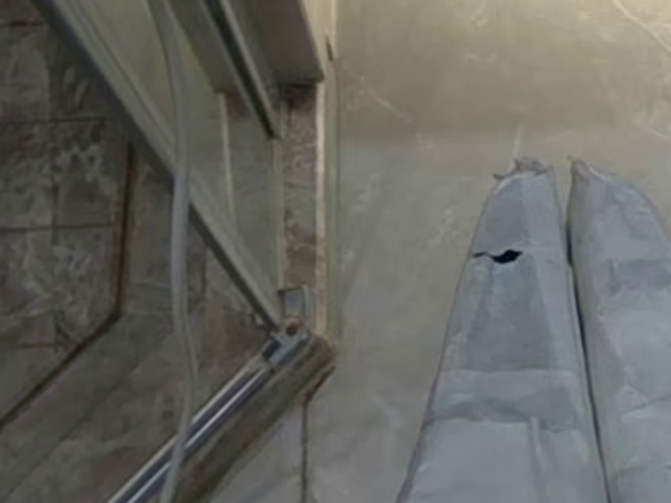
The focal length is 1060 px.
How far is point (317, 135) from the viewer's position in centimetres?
71.3

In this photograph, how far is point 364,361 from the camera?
2.258 feet

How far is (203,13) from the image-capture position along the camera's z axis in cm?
55.4

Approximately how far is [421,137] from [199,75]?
0.242 meters

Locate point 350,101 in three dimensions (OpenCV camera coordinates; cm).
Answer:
(1.0, -10.6, 76.6)

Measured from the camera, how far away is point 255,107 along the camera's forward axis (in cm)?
66.8

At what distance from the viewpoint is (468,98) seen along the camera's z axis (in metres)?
0.753

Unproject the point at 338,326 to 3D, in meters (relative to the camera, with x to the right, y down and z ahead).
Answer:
(0.001, 0.051, 0.695)

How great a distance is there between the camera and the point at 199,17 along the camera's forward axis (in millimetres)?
547

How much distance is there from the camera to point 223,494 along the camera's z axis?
0.661m

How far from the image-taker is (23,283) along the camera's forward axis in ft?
2.327

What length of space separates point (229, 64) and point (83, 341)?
0.207 meters

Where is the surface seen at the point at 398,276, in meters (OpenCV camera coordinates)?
(0.041, 0.019, 0.710)

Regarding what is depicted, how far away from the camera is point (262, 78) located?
0.670 metres
